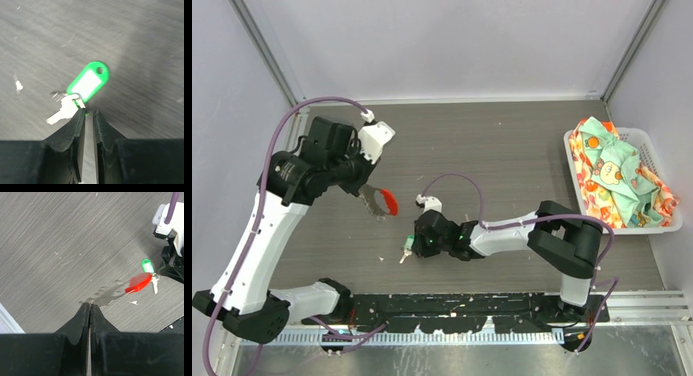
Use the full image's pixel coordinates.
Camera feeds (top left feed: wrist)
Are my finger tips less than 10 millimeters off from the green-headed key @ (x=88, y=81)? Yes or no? no
